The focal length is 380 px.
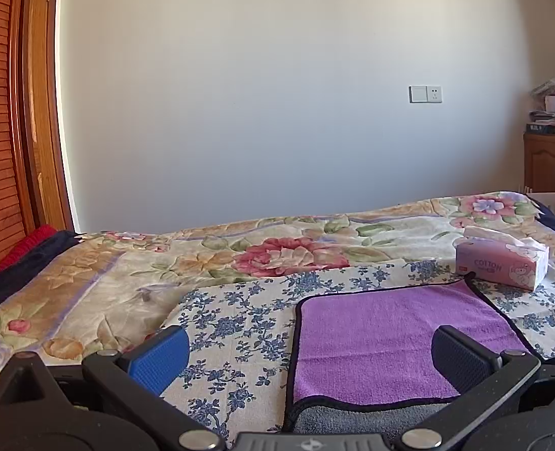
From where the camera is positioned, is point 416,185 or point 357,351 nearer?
point 357,351

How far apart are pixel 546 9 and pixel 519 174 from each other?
103.7cm

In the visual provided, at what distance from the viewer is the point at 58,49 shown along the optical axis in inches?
65.67

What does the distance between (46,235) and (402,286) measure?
0.915 meters

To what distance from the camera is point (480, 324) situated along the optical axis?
424mm

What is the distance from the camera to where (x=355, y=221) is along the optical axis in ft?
3.455

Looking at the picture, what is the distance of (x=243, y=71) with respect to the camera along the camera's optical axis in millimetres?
1716

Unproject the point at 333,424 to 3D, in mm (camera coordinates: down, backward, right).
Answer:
(168, -285, 45)

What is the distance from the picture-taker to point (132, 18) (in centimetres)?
164.8

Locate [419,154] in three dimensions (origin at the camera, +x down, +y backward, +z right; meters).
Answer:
(-0.360, -1.766, 0.701)

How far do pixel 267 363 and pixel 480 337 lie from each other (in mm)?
262

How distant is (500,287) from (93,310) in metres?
0.721

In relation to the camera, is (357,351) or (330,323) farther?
(330,323)

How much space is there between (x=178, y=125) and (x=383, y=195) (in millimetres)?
1080

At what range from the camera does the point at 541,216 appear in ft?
2.966

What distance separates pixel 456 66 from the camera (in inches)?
64.68

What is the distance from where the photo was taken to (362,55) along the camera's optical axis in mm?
1667

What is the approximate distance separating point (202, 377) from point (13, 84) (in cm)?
93.4

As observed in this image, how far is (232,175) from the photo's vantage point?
1.841 m

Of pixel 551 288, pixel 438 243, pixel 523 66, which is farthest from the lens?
pixel 523 66

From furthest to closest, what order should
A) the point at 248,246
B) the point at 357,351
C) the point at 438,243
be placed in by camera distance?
1. the point at 248,246
2. the point at 438,243
3. the point at 357,351

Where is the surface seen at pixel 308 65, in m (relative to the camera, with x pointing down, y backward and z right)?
(-0.770, -1.694, 0.138)

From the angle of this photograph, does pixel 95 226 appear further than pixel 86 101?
Yes
